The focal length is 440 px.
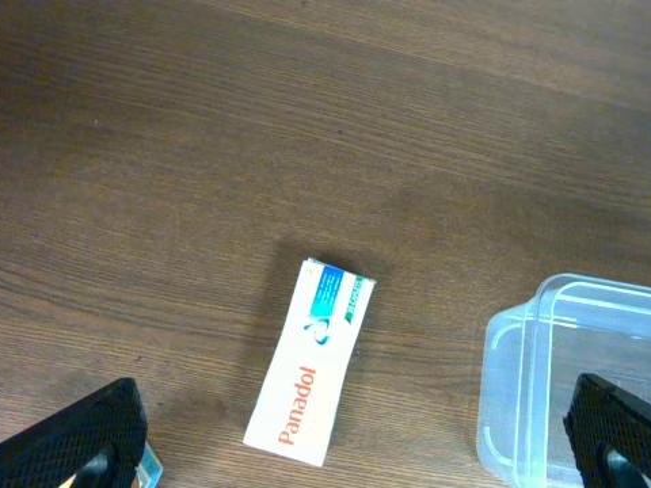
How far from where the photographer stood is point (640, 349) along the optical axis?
1.068 ft

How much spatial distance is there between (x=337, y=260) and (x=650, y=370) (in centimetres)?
25.9

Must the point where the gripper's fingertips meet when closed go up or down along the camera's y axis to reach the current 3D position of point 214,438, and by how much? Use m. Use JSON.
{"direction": "down", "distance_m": 0.094}

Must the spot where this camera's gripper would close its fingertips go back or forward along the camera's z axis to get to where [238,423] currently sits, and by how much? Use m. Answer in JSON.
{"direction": "forward", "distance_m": 0.202}

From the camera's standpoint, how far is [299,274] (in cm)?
32.7

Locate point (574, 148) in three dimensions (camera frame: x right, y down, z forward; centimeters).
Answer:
(22.1, -8.5, 37.3)

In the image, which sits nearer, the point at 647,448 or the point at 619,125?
the point at 647,448

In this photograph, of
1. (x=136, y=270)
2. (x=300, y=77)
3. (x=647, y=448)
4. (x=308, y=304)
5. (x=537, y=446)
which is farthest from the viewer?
(x=300, y=77)

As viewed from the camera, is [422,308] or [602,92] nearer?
[422,308]

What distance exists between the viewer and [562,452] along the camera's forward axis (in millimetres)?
303

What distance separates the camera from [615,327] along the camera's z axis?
0.319 metres

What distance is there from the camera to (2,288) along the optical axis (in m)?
0.312

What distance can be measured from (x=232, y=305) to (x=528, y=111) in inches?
11.88

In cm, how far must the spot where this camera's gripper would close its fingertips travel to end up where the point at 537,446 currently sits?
16.5

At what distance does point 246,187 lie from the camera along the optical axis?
343mm

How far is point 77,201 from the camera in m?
0.332

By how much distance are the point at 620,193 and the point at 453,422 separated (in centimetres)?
24.7

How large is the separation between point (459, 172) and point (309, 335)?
0.184 metres

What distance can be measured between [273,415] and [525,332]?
15.9 centimetres

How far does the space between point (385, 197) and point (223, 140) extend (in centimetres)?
13.5

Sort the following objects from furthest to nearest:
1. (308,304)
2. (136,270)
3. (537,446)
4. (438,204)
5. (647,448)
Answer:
(438,204), (136,270), (308,304), (537,446), (647,448)

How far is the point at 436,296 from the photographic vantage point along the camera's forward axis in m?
0.329

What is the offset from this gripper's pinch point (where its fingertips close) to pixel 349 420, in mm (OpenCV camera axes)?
(10, 88, 207)

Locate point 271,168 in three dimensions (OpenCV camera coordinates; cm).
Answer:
(-4.1, -5.9, 34.9)

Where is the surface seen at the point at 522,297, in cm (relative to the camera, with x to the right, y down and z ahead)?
(15.5, 4.2, 33.3)

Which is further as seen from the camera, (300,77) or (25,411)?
(300,77)

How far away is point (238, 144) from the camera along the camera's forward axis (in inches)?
13.87
